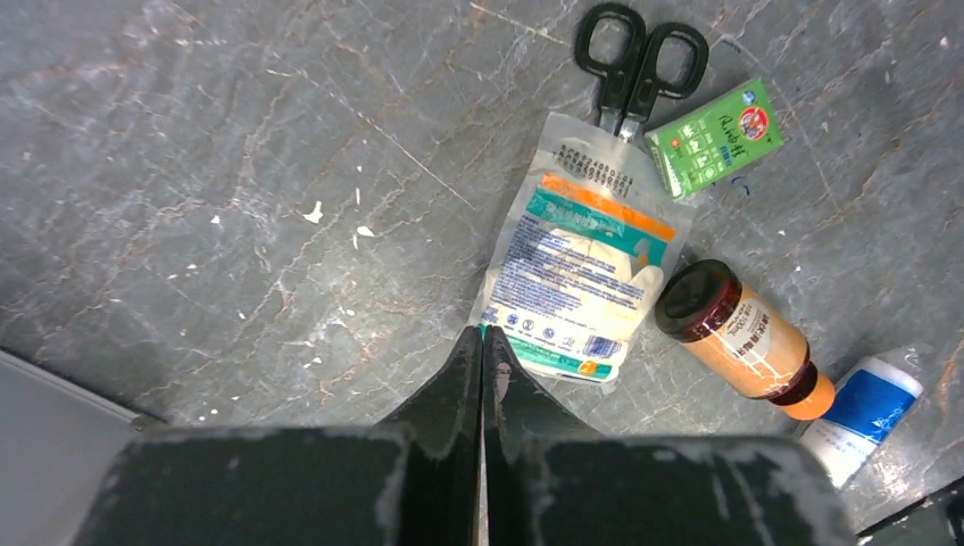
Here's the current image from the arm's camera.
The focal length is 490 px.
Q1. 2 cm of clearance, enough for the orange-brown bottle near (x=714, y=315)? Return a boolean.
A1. false

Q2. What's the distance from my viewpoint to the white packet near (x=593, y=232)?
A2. 0.24 m

